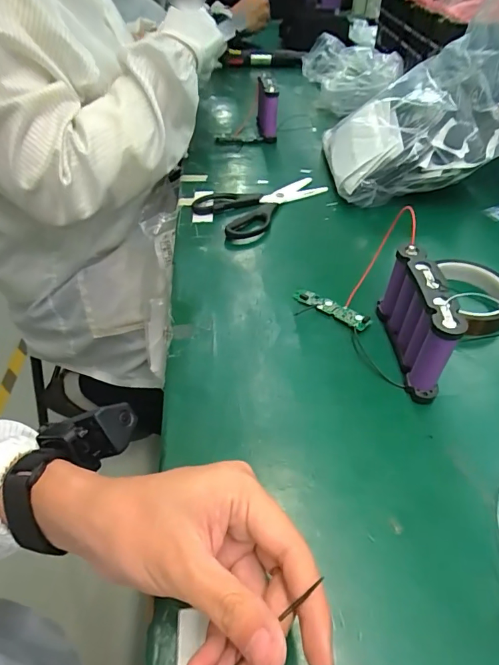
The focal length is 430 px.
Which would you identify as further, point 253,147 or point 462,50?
point 253,147

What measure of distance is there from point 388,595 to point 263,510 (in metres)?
0.11

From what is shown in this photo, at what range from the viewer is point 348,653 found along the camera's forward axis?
23.4cm

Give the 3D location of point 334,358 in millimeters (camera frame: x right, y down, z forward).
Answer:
(78, 23, 388)

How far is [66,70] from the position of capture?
52.6 centimetres

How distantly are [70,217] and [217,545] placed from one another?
1.490ft

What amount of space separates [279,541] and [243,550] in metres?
0.03

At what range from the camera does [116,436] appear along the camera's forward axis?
11.44 inches

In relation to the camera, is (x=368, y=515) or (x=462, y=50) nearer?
(x=368, y=515)

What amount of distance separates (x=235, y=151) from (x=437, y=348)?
545mm

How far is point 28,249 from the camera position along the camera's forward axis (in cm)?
67.4

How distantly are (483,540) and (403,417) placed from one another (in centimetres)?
9.7

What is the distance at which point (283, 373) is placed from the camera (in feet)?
1.23

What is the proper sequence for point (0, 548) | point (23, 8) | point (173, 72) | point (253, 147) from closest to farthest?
1. point (0, 548)
2. point (23, 8)
3. point (173, 72)
4. point (253, 147)

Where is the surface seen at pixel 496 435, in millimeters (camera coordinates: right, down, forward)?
(193, 81, 336)

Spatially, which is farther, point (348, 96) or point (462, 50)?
point (348, 96)

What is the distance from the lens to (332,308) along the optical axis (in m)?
0.43

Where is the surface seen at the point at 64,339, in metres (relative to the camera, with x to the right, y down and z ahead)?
(-0.348, 0.013, 0.807)

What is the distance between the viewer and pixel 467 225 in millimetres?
570

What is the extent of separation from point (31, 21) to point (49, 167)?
16.2 cm

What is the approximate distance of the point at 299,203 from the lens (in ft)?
1.94

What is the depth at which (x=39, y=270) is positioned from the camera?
0.70 m

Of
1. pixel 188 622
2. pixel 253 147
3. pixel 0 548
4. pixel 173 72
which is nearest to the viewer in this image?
pixel 188 622
